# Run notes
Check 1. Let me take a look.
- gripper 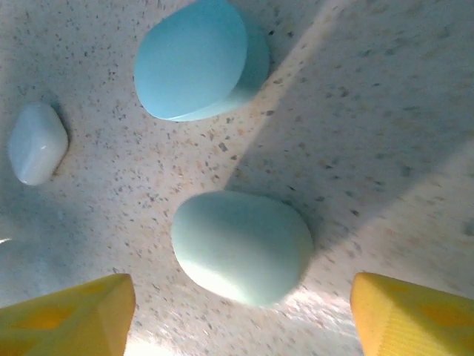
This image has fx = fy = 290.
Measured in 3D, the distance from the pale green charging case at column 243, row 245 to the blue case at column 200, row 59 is 7.0 cm.
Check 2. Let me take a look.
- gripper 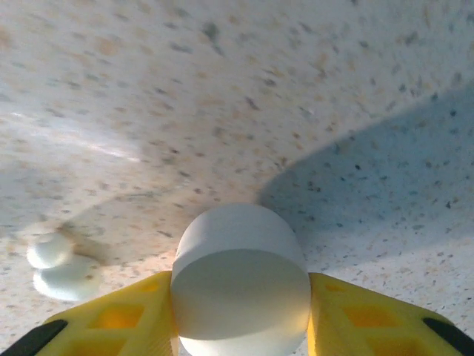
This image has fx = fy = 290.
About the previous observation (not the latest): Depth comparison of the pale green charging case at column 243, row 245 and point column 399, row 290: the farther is the pale green charging case at column 243, row 245.
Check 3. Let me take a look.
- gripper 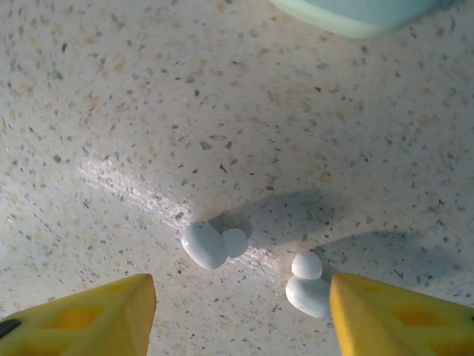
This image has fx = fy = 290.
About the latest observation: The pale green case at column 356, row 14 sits 7.9 cm from the camera.
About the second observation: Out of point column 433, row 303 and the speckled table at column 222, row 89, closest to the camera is the speckled table at column 222, row 89.
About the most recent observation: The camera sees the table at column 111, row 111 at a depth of 12.3 cm.
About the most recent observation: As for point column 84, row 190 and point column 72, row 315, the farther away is point column 84, row 190.
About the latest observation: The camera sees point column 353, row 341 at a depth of 7.6 cm.
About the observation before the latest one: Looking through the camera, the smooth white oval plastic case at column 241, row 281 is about 7.7 cm away.
